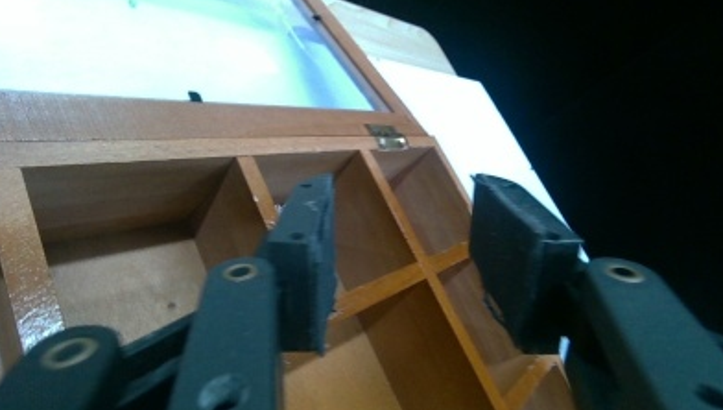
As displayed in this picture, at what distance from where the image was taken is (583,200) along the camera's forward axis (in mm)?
1033

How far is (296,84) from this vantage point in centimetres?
26.1

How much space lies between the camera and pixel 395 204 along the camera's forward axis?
18.0cm

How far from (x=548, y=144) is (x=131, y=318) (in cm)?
111.9

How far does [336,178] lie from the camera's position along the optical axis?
0.635 feet

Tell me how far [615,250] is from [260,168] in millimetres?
1094

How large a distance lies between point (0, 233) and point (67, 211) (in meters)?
0.04

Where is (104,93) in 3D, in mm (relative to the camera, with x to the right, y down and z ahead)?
(-112, -49, 174)

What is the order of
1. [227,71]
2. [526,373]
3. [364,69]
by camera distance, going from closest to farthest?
1. [526,373]
2. [227,71]
3. [364,69]

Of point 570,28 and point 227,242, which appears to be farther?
point 570,28

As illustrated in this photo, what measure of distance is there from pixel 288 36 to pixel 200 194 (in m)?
0.18

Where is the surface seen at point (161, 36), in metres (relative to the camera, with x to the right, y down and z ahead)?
(-0.107, -0.090, 0.212)

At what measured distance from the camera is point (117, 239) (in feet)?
0.48

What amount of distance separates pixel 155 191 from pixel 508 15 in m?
1.19

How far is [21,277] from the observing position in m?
0.09

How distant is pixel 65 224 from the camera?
4.96 inches

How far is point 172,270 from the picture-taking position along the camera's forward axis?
0.15 metres

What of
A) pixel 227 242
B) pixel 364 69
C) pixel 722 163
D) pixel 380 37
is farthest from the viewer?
pixel 722 163

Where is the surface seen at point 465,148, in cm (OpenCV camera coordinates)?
(9.9, -5.3, 37.9)

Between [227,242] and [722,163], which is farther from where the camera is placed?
[722,163]

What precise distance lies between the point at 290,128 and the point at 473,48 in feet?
3.80

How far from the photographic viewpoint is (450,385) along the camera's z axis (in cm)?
16.7
